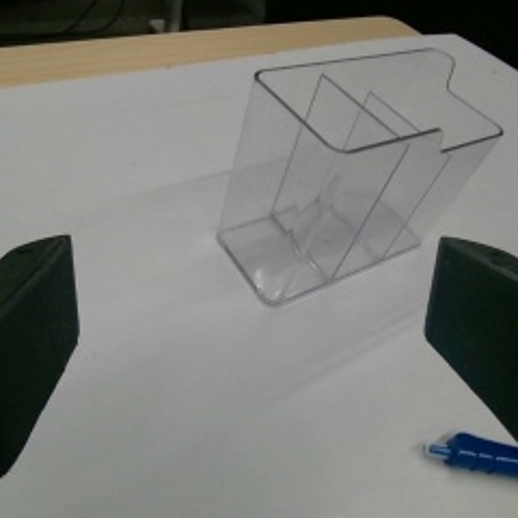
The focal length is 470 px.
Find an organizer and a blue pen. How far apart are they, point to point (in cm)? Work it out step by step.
Organizer: pixel (322, 212), depth ≈ 19.7 cm
Blue pen: pixel (469, 452), depth ≈ 20.4 cm
Difference across the image ≈ 12.3 cm
Depth difference = 20.4 − 19.7 = 0.7 cm
Distance = √(difference across the image² + depth difference²) = √(12.3² + 0.7²) = 12.3 cm
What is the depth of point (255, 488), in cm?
18.8
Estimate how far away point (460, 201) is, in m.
0.343
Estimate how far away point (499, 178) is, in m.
0.372
